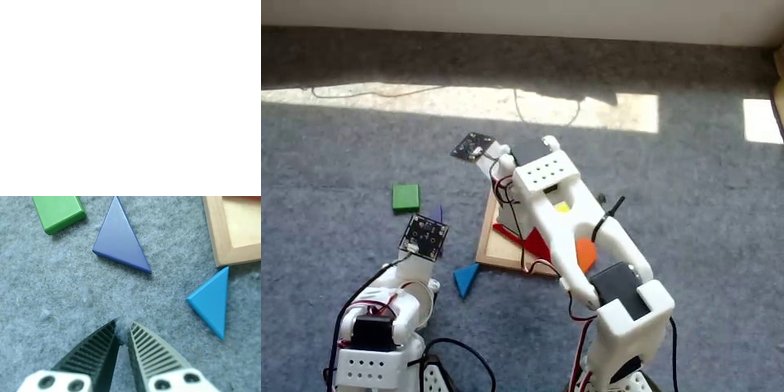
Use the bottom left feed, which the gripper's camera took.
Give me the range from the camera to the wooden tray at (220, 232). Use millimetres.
121 mm

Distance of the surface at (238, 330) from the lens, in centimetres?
12.1 cm

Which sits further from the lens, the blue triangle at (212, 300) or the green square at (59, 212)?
the green square

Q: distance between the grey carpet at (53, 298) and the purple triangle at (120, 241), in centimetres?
6.9 cm

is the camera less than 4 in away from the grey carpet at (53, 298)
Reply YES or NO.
NO

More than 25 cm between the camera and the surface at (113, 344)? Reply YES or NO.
NO

